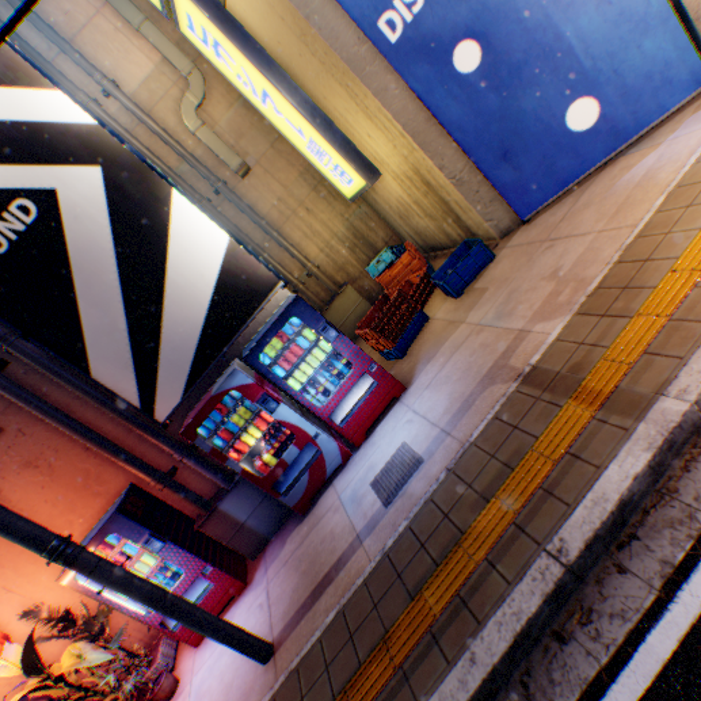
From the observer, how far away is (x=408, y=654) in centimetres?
321

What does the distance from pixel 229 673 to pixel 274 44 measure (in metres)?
9.00

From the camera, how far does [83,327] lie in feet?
19.1

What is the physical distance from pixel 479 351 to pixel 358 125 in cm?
461

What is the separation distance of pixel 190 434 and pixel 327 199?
649cm

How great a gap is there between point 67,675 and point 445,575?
5415mm

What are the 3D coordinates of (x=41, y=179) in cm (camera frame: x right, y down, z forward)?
(-373, -206, 554)

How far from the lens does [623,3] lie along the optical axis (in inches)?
195

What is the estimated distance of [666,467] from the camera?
2.80m

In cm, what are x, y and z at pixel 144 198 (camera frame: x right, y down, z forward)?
(-264, -195, 582)

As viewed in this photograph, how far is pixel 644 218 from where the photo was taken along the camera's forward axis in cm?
454

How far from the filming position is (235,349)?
6500 millimetres

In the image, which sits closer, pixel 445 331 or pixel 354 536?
pixel 354 536

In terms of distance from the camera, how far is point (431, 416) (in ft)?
17.2

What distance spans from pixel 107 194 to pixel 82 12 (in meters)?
5.52

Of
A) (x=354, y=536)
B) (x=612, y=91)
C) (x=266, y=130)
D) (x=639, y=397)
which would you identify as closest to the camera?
(x=639, y=397)

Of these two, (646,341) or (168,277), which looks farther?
(168,277)

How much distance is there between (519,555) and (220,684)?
4.14 meters

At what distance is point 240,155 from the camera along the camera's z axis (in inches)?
374

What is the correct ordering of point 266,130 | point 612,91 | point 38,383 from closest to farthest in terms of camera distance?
1. point 612,91
2. point 38,383
3. point 266,130

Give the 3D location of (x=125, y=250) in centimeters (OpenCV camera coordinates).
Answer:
(-290, -129, 584)

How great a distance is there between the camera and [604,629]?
2.48 metres

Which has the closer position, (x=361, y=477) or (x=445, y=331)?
(x=361, y=477)
